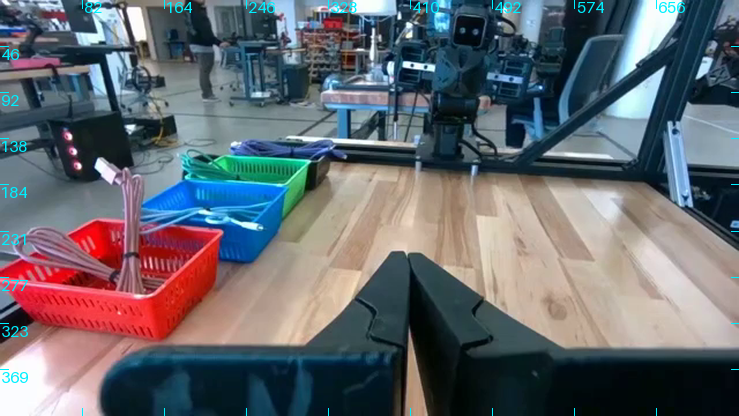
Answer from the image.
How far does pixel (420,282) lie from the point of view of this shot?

In camera coordinates, pixel (420,282) has a depth of 8.4 cm.

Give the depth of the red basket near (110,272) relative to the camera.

In camera coordinates, the red basket near (110,272) has a depth of 34.4 cm.

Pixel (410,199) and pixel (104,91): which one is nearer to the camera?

The nearer to the camera, of pixel (410,199) and pixel (104,91), is pixel (410,199).

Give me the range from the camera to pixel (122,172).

The scene depth at pixel (122,172) is 35.9 cm.

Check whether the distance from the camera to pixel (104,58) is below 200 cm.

Nope.

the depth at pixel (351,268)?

The depth of pixel (351,268) is 42.4 cm.

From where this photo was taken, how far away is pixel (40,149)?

In this image, the depth of pixel (40,149) is roughly 349.1 cm.

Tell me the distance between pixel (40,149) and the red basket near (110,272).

distance from pixel (40,149) to the red basket near (110,272) is roughly 431.6 cm

